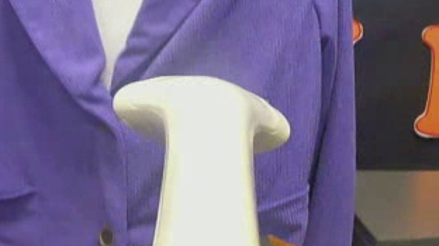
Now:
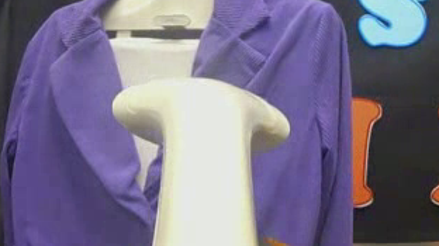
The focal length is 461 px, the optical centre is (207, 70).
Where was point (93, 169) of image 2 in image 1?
[49, 64]
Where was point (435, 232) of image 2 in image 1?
[422, 161]
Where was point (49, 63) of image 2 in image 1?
out of view
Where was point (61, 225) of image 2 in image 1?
[11, 142]
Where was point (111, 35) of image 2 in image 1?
out of view
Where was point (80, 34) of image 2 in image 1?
out of view
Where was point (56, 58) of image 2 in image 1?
out of view
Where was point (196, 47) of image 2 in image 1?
out of view
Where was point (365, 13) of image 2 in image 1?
out of view
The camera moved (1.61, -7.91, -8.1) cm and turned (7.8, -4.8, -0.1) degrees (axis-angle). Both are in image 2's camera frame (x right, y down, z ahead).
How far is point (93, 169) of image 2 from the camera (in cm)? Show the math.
Match in image 1: (49, 64)
Lens distortion: too large to triangulate
Estimated depth ≈ 50.8 cm
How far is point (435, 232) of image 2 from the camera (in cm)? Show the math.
Match in image 1: (422, 161)
Lens distortion: too large to triangulate
Estimated depth ≈ 103.8 cm
